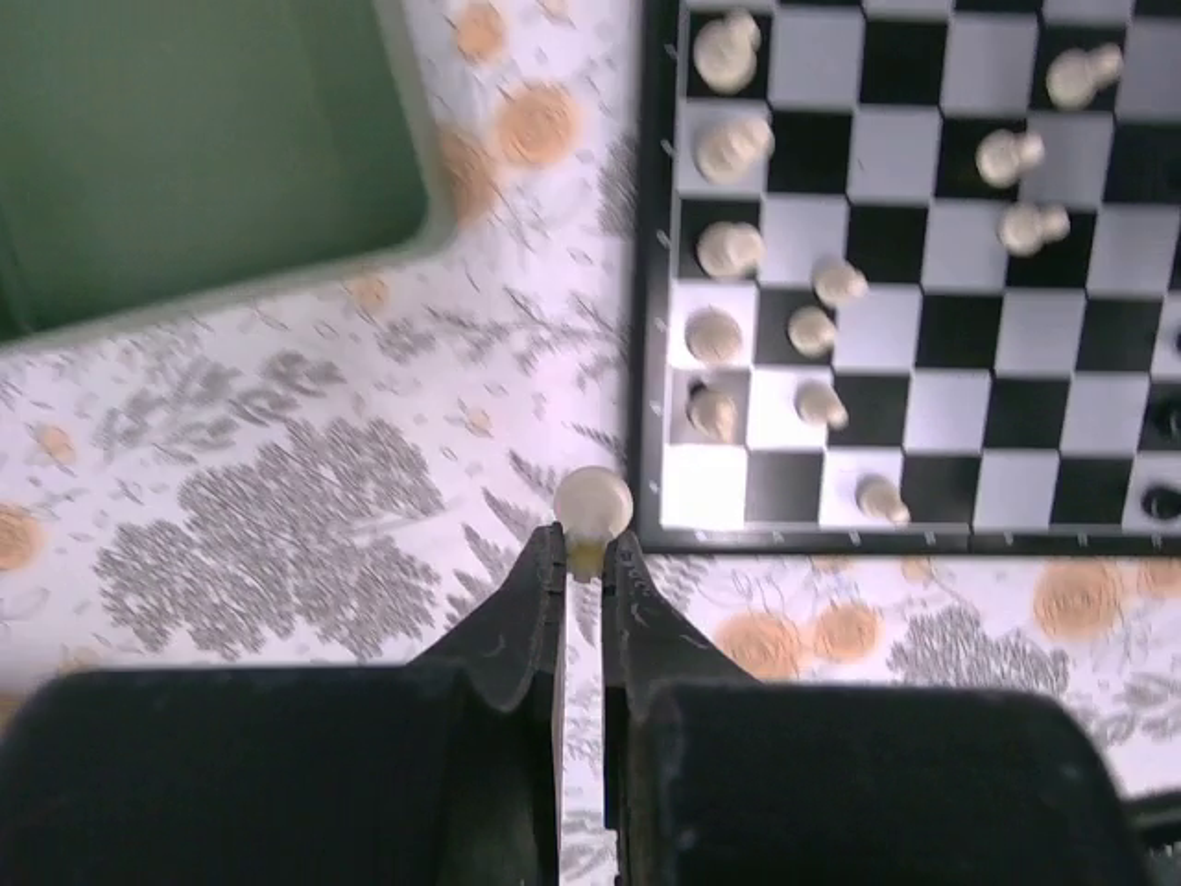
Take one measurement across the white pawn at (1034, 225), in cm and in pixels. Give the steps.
Actual size ≈ 1.8 cm
Endpoints: (1034, 205), (1034, 253)
Apparent size = 253 - 205 = 48 px
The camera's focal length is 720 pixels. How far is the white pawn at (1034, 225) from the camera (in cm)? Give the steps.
Distance = focal length × actual size / apparent size = 720 × 1.8 / 48 = 27.0 cm
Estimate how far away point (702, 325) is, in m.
0.271
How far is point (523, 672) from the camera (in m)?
0.081
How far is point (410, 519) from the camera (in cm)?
30.4
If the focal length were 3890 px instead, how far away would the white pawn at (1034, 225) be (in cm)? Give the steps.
Distance = focal length × actual size / apparent size = 3890 × 1.8 / 48 = 145.9 cm
